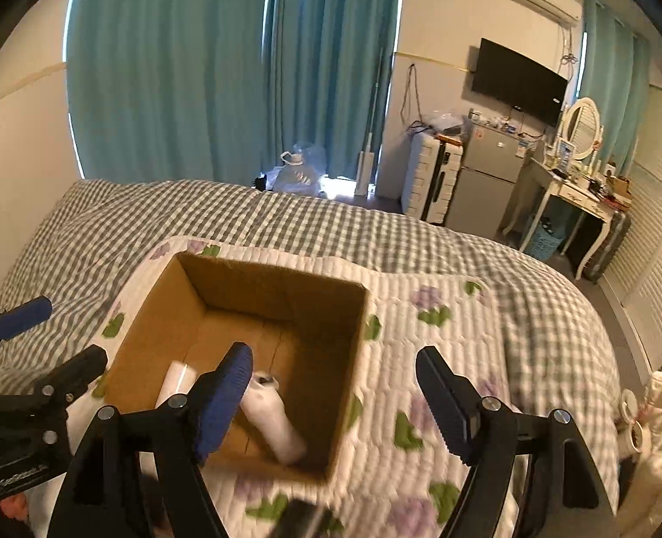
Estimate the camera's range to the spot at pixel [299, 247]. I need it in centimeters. I'd say 43 centimeters.
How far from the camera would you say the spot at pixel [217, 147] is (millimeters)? Its depth is about 1407 millimeters.
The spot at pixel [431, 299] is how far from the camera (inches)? I'd estimate 14 inches.
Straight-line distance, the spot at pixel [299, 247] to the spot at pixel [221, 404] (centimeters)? My estimate is 37 centimeters.
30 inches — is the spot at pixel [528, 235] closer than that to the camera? no
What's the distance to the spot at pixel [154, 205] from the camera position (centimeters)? It's roughly 46 centimeters from the lens.
